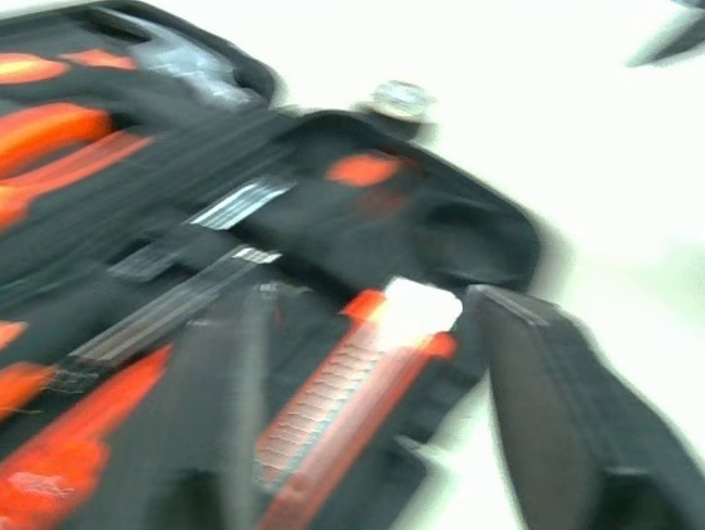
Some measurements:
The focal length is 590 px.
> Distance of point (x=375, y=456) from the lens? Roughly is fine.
16 cm
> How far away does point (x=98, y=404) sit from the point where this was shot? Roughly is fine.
15 cm
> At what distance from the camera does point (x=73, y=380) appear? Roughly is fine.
15 cm
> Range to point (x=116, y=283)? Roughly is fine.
17 cm
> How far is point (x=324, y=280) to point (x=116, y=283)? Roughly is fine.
7 cm
